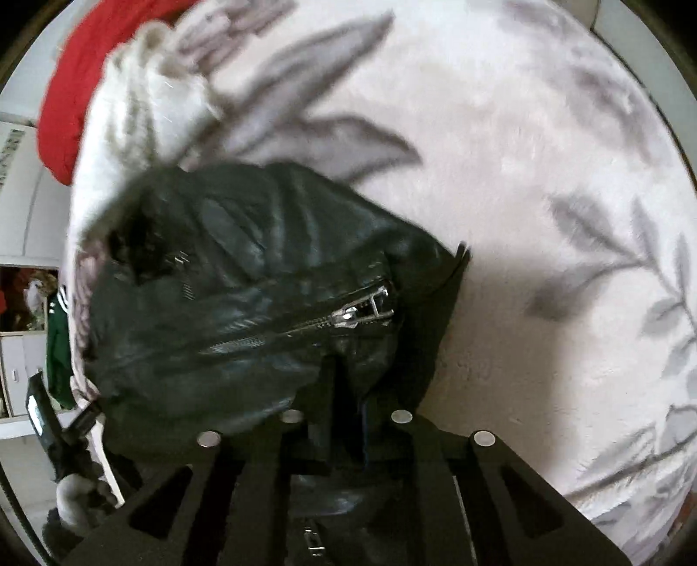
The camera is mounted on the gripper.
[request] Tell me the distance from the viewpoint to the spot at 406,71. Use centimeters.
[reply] 15 cm
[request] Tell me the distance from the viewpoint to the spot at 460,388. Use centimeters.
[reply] 14 cm
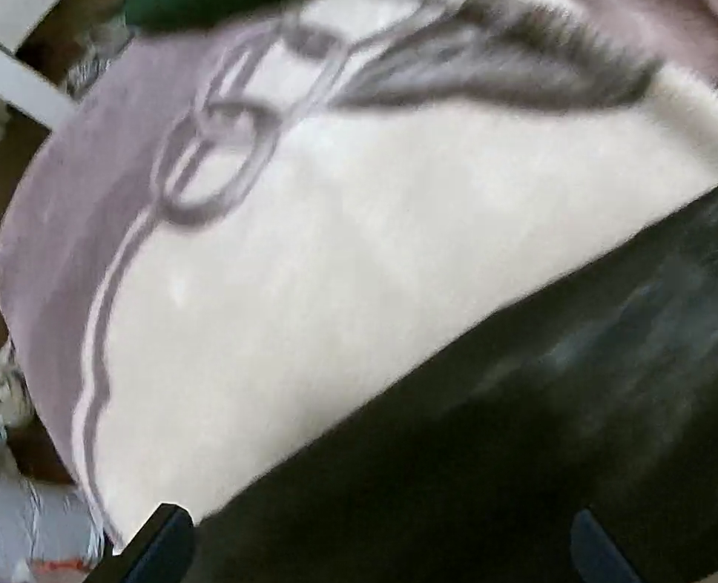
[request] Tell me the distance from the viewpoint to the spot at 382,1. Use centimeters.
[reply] 28 cm
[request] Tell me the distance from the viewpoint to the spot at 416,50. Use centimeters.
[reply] 25 cm
